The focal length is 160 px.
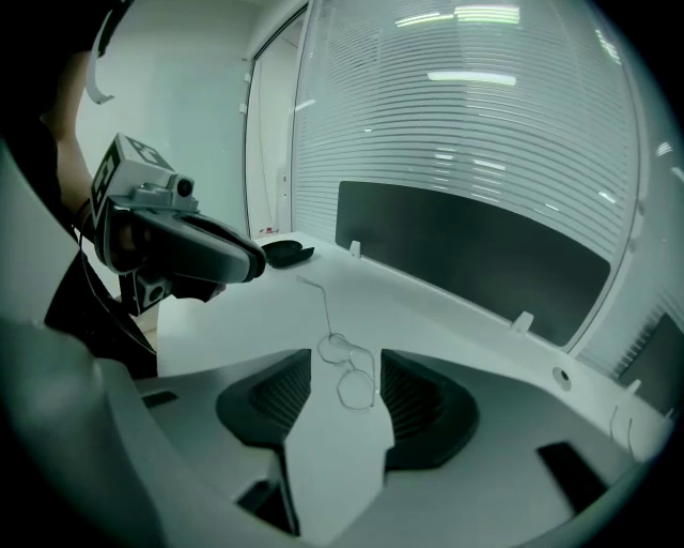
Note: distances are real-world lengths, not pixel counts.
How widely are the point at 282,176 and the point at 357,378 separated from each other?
1.839 meters

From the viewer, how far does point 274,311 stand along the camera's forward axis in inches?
11.53

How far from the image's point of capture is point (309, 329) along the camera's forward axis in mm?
267

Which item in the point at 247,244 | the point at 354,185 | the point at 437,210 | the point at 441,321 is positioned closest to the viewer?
the point at 247,244

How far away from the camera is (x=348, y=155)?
480 millimetres

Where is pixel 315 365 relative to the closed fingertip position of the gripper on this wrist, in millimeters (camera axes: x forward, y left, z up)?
(102, 32, -79)

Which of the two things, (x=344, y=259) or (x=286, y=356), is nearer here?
(x=286, y=356)

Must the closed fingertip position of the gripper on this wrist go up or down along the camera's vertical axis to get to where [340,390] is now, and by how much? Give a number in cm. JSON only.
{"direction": "down", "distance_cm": 9.8}

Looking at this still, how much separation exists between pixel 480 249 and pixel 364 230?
31.7 cm

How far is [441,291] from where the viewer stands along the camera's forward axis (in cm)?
38.8

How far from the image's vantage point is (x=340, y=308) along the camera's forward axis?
31.9cm

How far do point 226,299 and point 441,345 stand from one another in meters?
0.441

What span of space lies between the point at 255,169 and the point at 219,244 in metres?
1.595

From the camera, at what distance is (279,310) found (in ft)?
0.974

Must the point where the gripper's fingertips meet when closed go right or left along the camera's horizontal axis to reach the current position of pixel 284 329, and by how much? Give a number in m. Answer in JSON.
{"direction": "left", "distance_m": 0.094}

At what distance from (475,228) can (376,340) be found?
314mm

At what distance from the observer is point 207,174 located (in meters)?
0.893

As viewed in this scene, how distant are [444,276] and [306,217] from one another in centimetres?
59.9

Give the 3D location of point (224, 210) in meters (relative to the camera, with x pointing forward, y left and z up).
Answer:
(1.094, 0.963, 0.501)

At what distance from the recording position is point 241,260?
0.097m

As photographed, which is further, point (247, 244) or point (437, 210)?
point (437, 210)

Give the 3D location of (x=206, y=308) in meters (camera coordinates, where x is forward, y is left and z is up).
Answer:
(0.271, 0.282, -0.076)

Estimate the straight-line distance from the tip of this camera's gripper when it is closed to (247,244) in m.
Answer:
0.101

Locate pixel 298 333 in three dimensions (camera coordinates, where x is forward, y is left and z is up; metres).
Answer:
(0.256, 0.075, -0.103)

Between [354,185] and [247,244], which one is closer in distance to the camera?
[247,244]

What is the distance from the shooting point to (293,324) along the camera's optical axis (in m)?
0.270

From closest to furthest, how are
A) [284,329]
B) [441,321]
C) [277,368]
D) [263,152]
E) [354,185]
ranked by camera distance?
[277,368] < [284,329] < [441,321] < [354,185] < [263,152]
